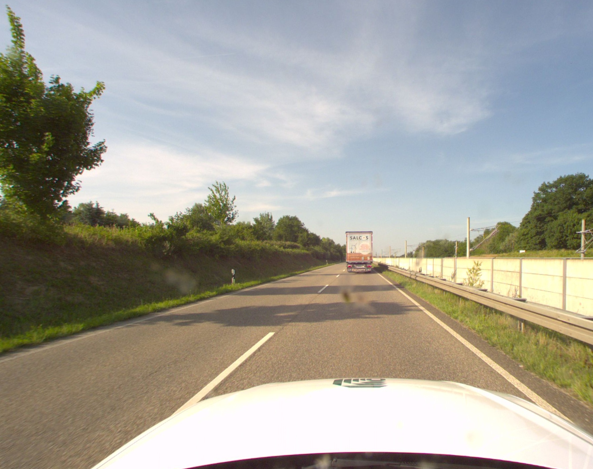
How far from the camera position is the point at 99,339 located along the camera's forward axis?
689cm

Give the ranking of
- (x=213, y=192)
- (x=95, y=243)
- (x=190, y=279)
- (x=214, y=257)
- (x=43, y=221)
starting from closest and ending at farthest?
(x=43, y=221)
(x=95, y=243)
(x=190, y=279)
(x=214, y=257)
(x=213, y=192)

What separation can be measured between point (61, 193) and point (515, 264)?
26.6 metres

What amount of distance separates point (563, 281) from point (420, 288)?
394 inches

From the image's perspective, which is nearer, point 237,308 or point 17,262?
point 237,308

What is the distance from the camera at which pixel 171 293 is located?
15.7 meters

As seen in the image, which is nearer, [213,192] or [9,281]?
[9,281]

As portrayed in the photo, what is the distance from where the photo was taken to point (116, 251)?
55.3 feet

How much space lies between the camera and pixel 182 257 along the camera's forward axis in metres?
21.1

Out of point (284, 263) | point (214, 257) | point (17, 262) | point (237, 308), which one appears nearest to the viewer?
point (237, 308)

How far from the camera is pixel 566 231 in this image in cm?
6488

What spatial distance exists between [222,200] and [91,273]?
587 inches

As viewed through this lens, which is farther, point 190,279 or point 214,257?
point 214,257

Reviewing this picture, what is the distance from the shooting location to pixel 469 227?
3228 centimetres

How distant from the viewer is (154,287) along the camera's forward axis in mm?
15356

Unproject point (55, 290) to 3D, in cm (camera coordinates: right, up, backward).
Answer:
(-723, -176, -1140)

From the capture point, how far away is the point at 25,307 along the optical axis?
395 inches

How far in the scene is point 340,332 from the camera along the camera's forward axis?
634 centimetres

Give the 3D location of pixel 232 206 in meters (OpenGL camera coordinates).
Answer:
(-4.94, 2.18, -28.34)

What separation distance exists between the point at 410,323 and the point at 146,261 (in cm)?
1475

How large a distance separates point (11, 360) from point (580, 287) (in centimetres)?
2124

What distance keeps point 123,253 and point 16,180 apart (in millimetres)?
4888

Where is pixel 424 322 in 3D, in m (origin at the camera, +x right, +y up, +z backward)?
(3.02, -2.04, -7.03)
